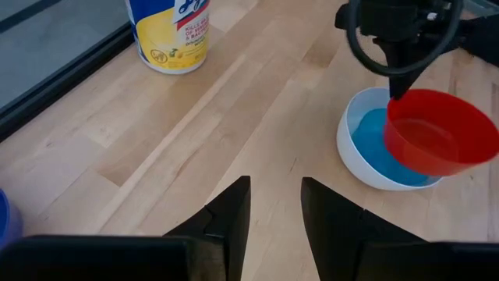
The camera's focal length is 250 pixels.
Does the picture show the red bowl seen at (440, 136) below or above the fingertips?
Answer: above
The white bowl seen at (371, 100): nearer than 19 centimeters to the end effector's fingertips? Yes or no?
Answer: no
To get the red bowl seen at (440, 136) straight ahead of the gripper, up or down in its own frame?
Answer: down
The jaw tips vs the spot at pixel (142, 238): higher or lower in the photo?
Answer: higher
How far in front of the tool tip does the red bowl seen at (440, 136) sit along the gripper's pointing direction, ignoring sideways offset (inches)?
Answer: 8.3
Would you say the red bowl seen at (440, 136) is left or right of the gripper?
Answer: right
